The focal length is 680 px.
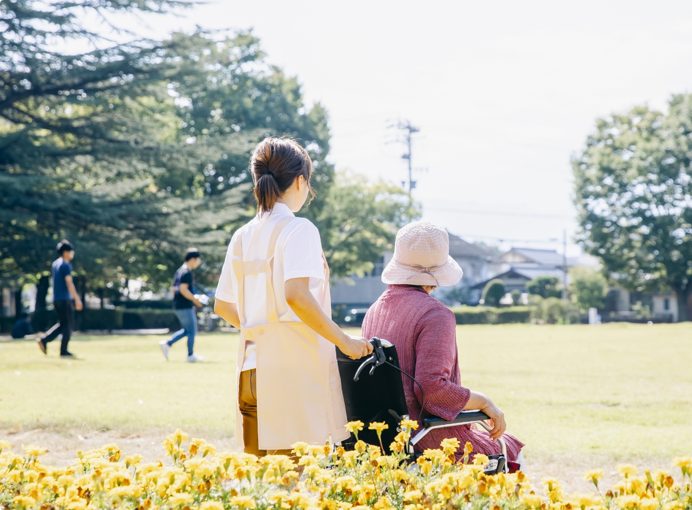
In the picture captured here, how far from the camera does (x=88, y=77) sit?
20.3 meters

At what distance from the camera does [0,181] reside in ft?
63.6

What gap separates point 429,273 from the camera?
114 inches

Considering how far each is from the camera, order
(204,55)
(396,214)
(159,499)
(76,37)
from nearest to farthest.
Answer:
(159,499) < (76,37) < (204,55) < (396,214)

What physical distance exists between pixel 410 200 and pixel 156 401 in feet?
119

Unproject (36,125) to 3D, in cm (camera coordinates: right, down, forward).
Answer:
(-958, -400, 2102)

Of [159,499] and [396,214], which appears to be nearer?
[159,499]

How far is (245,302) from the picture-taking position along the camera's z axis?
2.92 metres

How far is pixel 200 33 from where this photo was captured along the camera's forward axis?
21.5 meters

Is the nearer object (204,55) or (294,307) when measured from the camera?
(294,307)

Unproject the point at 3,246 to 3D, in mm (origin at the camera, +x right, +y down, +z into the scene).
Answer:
(-11081, -288, 21969)

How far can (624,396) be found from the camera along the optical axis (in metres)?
8.32

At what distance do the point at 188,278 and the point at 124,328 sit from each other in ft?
79.8

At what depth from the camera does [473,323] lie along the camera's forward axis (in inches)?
1537

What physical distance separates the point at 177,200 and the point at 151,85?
4.40 meters

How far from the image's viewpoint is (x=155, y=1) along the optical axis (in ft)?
64.4

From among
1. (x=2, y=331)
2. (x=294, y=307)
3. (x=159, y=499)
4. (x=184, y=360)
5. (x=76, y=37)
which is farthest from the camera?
(x=2, y=331)

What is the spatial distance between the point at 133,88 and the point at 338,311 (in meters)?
20.7

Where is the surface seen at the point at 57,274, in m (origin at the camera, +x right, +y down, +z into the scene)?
(-4.84, 0.33, 11.38)

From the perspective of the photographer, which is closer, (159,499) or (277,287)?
(159,499)

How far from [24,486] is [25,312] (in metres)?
24.4

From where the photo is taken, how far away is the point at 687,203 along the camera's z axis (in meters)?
43.1

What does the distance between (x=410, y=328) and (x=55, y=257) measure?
21918 millimetres
